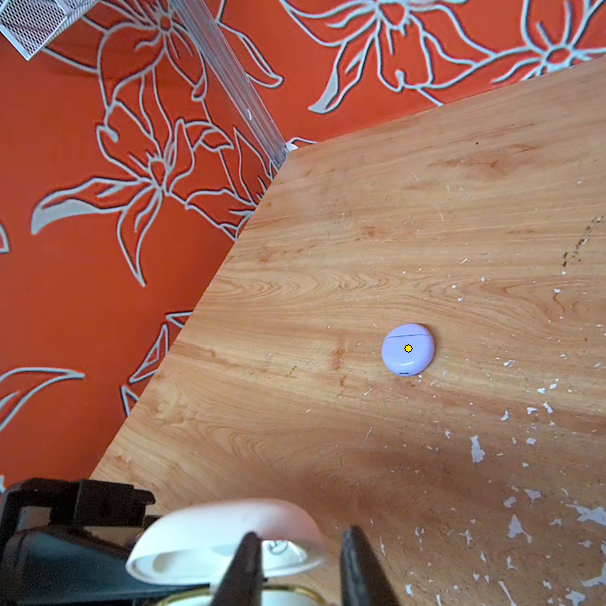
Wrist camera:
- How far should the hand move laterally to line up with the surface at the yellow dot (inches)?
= 4.0 right
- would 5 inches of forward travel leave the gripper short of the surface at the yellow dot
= Yes
